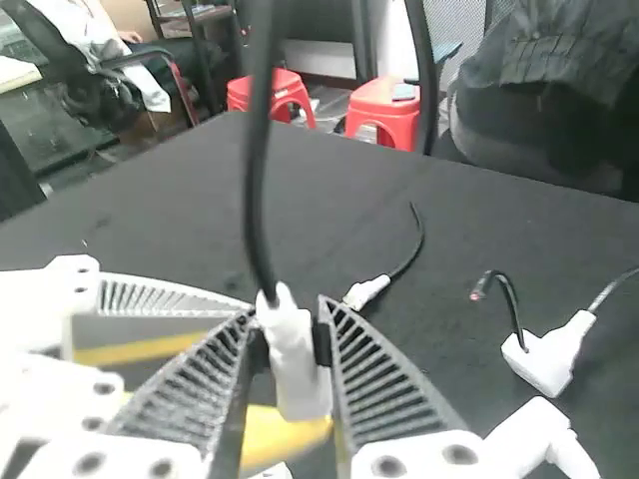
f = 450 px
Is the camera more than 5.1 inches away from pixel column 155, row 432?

No.

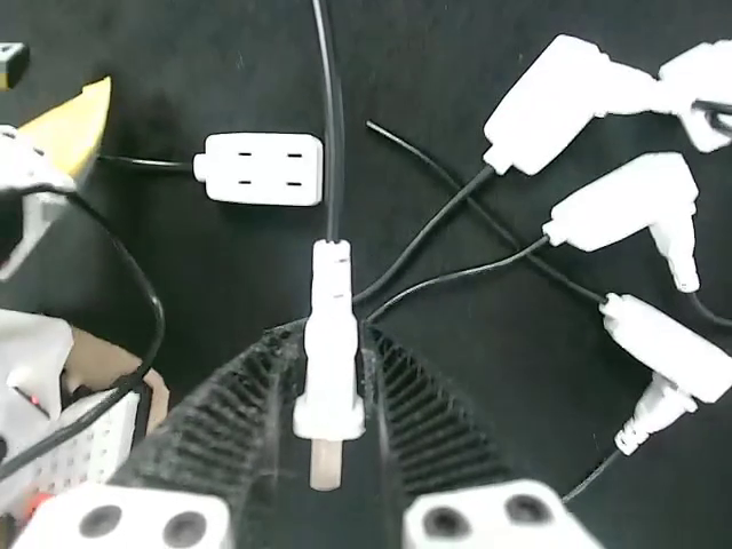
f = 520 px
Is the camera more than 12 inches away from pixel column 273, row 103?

No.

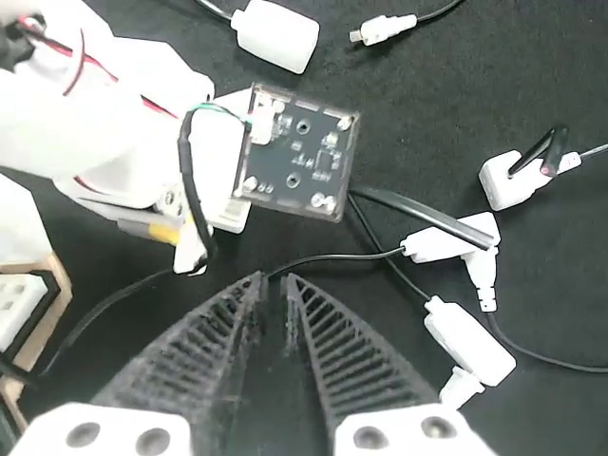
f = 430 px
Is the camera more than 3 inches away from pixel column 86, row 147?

Yes.

